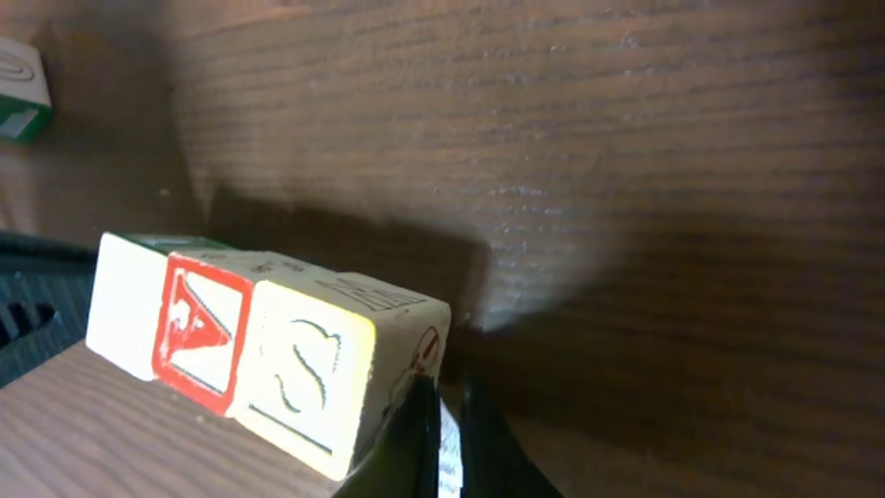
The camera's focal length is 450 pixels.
Operator: how far should the hand go to the side and up or down to be in front of the block at (25, 105)
Report lengths in millimetres. Use a full sentence.
Robot: To point right at the block at (25, 105), I need to shift 168 millimetres to the left and 48 millimetres up.
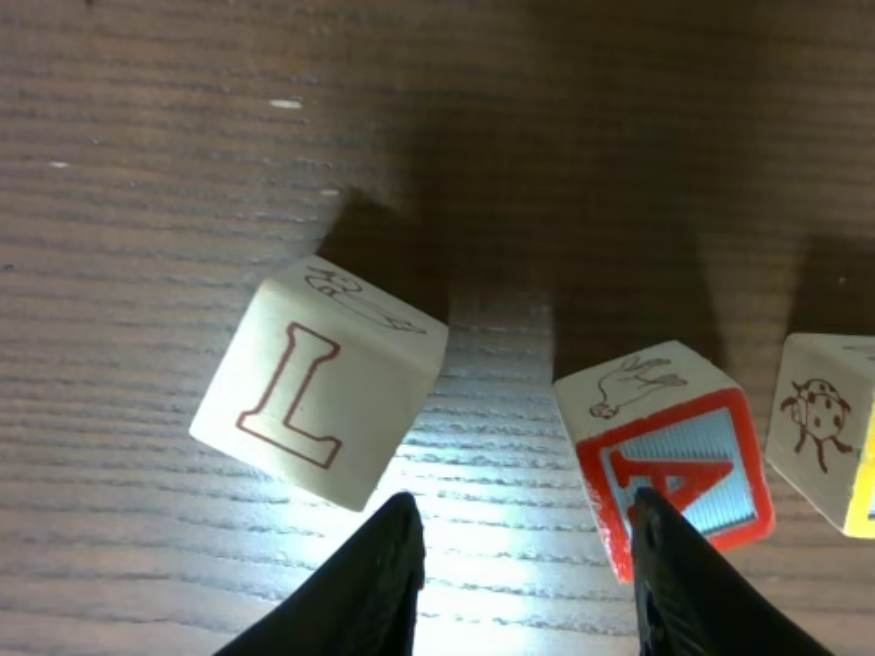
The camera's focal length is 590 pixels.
Operator: how far should the hand go to the side and up or down to be in front of the whitish block at (653, 407)
Report lengths in millimetres. Use a full sentence.
Robot: To point right at the whitish block at (653, 407), I need to shift 23 millimetres to the right and 18 millimetres up.
